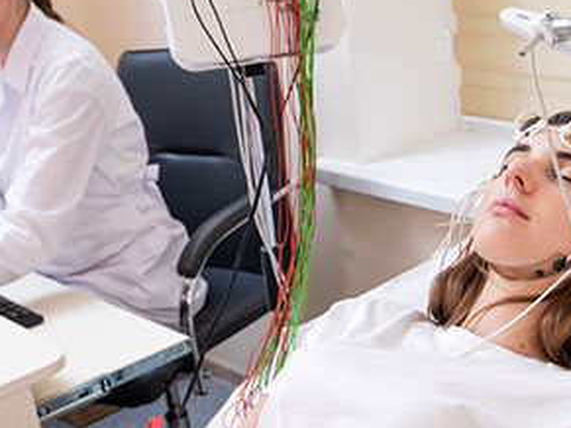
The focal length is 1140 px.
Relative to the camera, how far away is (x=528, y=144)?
1.42m

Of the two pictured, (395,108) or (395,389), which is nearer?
(395,389)

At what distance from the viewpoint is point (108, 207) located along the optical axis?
2.27 m

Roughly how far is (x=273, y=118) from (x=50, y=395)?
0.68 metres

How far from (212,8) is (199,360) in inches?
25.7

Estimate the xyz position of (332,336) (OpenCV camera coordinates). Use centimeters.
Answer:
(6, 16, 148)

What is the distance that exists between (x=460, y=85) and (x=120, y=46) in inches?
39.4

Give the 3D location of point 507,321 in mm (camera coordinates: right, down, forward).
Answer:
(274, 132, 1394)

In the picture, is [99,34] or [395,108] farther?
[99,34]

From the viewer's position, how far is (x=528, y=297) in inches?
54.8

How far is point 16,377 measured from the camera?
1.59 meters

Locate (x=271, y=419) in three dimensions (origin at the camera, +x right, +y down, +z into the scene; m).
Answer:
(-0.02, 0.24, 1.35)

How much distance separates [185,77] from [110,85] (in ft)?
0.90

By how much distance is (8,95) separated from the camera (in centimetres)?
230

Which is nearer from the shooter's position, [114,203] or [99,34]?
[114,203]

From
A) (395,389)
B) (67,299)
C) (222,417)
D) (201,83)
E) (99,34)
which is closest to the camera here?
(395,389)

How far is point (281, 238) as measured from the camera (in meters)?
2.16

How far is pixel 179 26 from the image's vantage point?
181 centimetres

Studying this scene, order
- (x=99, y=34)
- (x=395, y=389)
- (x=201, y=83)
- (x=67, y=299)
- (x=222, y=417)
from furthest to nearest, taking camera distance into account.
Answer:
(x=99, y=34), (x=201, y=83), (x=67, y=299), (x=222, y=417), (x=395, y=389)

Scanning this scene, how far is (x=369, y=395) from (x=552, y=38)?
444 mm

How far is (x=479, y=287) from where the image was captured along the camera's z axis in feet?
4.94

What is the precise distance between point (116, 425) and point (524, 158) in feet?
6.07

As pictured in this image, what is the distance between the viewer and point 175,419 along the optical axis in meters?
2.13
